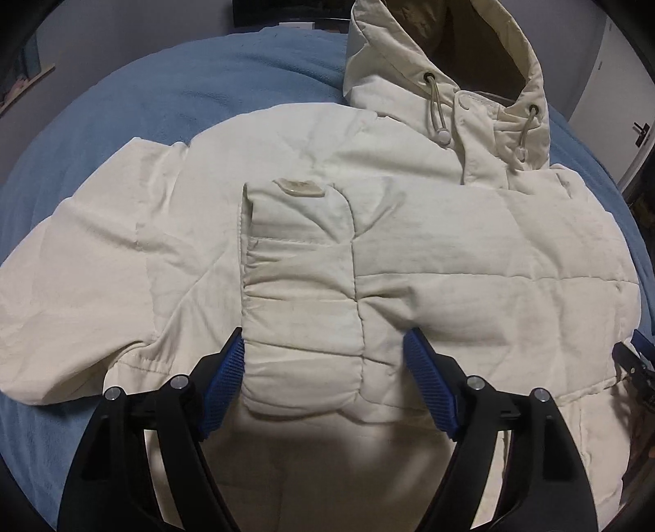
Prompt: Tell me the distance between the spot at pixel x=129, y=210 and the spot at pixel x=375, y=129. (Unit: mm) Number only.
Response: 201

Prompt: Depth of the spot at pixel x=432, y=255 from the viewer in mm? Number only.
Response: 117

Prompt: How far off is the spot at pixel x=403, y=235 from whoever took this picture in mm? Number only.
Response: 119

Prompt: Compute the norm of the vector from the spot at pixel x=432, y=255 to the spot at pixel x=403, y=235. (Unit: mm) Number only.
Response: 18

